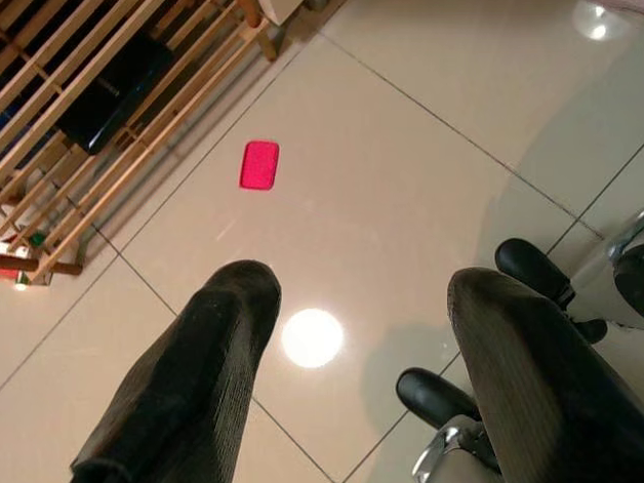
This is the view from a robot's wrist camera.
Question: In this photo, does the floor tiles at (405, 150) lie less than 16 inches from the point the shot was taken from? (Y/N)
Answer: N

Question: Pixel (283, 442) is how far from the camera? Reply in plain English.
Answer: Somewhere near 27.2 inches.

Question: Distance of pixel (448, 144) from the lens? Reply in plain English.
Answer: Looks like 28.5 inches.

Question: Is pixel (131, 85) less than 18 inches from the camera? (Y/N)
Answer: N

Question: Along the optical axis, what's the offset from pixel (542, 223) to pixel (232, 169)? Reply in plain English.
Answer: By about 4.4 inches.

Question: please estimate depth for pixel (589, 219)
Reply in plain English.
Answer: Roughly 26.2 inches from the viewpoint.

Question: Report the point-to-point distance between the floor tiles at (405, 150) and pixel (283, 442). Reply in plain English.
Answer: Just about 21.3 inches.

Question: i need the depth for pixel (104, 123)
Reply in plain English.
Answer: Depth: 26.4 inches.

